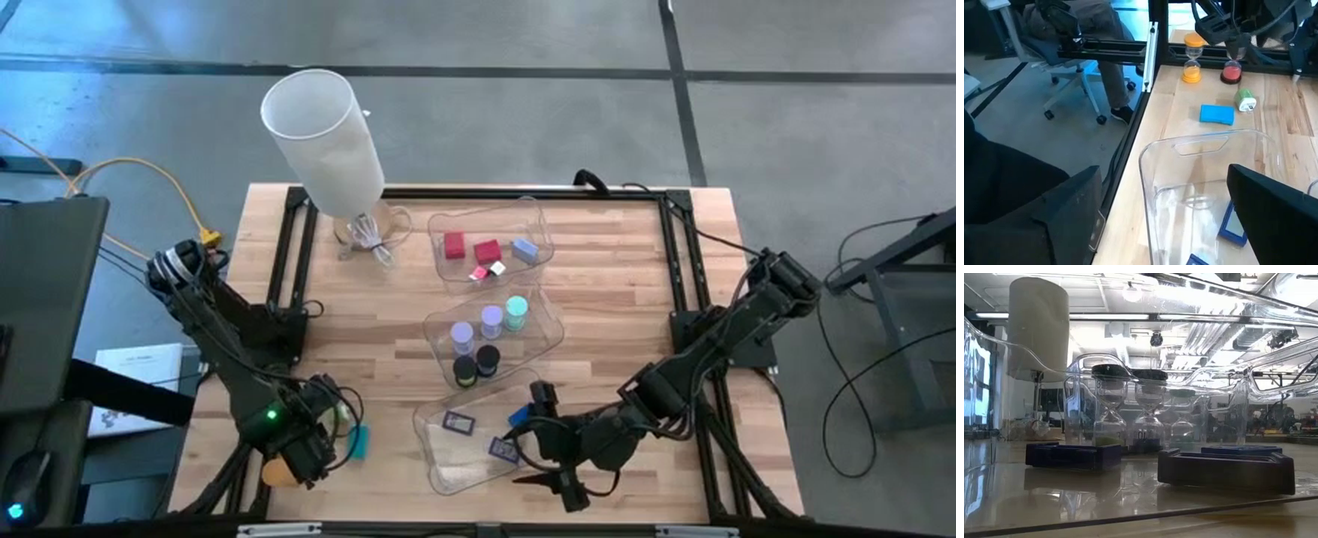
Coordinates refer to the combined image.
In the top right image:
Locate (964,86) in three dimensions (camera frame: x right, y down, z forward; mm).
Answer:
(-575, -150, 783)

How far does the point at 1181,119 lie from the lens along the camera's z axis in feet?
1.552

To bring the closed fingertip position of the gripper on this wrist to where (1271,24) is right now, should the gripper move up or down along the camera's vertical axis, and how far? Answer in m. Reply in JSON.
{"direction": "up", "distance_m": 0.173}

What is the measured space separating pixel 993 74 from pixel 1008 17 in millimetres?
1070

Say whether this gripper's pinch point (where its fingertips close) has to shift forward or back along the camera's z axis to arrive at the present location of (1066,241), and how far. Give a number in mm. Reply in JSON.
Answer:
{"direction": "back", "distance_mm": 39}

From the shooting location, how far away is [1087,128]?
5.371ft

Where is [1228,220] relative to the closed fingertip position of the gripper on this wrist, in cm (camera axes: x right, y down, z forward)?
(10.6, 10.1, 21.2)

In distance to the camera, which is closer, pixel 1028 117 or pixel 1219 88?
pixel 1219 88

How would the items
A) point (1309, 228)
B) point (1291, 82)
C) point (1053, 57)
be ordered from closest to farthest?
point (1309, 228) < point (1291, 82) < point (1053, 57)

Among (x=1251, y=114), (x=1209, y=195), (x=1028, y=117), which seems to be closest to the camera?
(x=1209, y=195)

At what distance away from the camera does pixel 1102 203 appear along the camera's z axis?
0.366 meters

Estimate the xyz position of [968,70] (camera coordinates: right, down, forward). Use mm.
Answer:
(-1629, -582, 2274)

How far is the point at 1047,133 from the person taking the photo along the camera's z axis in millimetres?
1645

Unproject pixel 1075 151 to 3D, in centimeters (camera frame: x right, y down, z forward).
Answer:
(-41.0, 12.3, 151.5)

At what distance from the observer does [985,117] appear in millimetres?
1807

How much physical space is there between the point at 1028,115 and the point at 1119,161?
1595 millimetres

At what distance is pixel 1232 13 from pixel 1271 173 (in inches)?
10.18

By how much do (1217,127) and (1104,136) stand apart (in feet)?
3.906

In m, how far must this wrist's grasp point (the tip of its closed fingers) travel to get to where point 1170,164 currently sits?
0.251

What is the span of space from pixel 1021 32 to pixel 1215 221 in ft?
5.022

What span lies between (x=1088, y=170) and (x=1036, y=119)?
1.807 m

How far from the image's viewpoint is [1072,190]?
7.9cm

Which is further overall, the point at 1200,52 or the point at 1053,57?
the point at 1053,57

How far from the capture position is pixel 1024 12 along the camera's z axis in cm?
130.8

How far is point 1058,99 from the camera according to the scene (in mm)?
1785

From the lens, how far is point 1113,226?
345 mm

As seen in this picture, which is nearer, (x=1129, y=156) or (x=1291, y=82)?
(x=1129, y=156)
